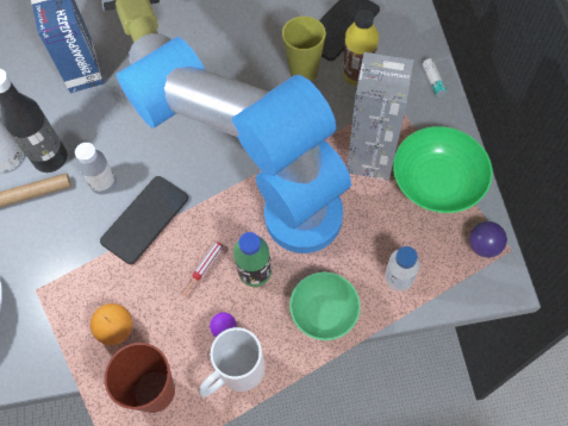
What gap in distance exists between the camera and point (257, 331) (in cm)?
104.4

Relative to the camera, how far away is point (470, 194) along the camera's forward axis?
111.0cm

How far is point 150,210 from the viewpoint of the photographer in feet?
3.686

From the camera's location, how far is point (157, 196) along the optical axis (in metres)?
1.133

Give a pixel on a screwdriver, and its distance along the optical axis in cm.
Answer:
(205, 264), 107.6 cm

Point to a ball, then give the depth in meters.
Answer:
[487, 239], 1.036 meters

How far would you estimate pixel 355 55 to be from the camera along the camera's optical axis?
114.5 cm

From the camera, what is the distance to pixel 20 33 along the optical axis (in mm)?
1293

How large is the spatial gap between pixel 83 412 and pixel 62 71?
3.393 ft

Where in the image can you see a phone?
(342,22)

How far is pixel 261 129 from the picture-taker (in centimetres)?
86.5

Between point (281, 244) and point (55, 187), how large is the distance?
0.384 m

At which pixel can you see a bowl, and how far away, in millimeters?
[324,306], 1053 millimeters

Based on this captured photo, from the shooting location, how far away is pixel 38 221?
1.130 metres

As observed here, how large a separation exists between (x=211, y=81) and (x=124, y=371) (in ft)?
1.365

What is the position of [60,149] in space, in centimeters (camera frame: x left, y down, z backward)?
(37.0, -10.6, -114.5)

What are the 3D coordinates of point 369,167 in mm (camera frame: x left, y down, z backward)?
(-138, -74, -1114)

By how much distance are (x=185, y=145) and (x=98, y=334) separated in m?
0.355
